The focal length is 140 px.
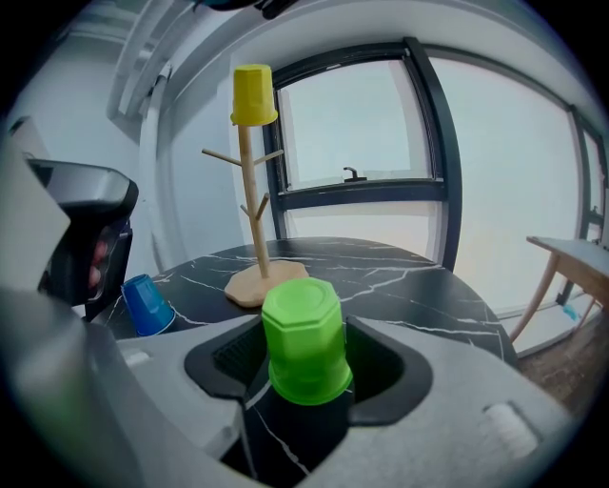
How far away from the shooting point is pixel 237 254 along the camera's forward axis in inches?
18.93

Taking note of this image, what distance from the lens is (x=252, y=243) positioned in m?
0.666

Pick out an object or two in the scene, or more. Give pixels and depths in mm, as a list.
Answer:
- green cup (304, 338): 81 mm

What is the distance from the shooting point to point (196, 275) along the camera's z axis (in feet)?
1.071

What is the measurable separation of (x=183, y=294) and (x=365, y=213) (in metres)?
0.788

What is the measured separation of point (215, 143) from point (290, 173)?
1.464ft

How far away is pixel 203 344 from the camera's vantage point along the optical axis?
0.182 ft

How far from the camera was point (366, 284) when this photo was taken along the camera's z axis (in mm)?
217

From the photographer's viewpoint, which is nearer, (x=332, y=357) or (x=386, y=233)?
(x=332, y=357)

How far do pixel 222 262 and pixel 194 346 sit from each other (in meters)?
0.422

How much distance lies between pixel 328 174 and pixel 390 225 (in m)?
0.432

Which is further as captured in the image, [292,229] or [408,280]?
[292,229]

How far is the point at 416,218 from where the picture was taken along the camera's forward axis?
2.007ft

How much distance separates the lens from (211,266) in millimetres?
391

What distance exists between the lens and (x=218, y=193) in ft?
1.991

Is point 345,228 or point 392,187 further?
point 345,228

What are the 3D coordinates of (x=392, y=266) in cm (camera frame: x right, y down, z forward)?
(17.2, 4.3, 25.9)

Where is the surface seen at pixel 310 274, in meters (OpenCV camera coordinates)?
(0.009, 0.059, 0.275)
